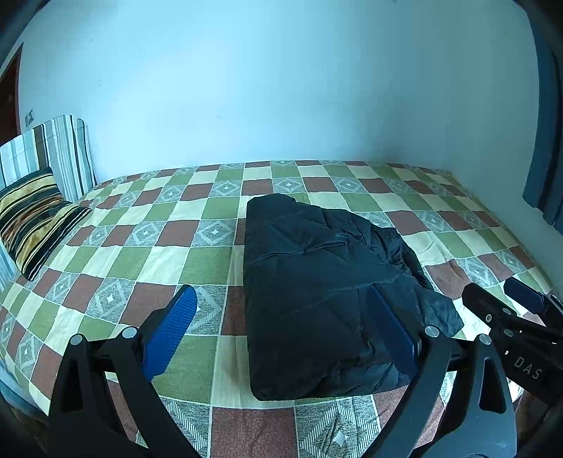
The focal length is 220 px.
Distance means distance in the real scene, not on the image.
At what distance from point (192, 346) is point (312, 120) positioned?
2.655 ft

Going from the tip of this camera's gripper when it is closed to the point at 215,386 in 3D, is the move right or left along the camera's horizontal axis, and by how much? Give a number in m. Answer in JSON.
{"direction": "left", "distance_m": 0.078}

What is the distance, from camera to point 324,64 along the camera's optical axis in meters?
0.633

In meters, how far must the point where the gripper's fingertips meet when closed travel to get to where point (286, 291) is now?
0.127

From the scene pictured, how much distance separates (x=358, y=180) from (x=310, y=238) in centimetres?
45.9

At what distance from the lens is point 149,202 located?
60.2 centimetres

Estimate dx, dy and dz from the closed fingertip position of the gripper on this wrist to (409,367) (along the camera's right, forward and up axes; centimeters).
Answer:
(5.0, -6.9, -1.8)

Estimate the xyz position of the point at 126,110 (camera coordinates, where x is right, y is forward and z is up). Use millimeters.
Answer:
(-654, 645, 515)

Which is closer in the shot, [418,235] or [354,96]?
[418,235]

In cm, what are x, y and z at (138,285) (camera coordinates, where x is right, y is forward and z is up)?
(-27.4, 34.7, -10.3)

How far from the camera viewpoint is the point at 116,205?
0.593 metres

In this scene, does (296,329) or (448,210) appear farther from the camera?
(448,210)

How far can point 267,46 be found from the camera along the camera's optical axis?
0.584 meters

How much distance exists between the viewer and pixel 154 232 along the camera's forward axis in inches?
18.96

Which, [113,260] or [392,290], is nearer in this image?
[392,290]

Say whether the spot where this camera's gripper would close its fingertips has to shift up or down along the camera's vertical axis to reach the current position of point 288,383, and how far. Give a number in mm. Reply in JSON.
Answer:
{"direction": "down", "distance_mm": 105}

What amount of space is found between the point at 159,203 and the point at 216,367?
1.751ft

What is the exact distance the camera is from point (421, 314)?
21.2cm

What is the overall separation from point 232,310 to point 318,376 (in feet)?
0.596

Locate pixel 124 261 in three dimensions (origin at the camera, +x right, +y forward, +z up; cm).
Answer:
(-34.8, 39.5, -6.6)

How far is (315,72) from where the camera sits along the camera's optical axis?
2.131 ft

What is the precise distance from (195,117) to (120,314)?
2.390 ft

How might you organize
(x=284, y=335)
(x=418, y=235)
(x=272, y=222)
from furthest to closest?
(x=418, y=235) > (x=272, y=222) > (x=284, y=335)

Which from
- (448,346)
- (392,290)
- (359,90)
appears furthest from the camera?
(359,90)

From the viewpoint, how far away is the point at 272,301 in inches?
9.68

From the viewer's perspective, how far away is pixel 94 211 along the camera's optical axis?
22.36 inches

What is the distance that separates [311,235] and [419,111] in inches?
34.44
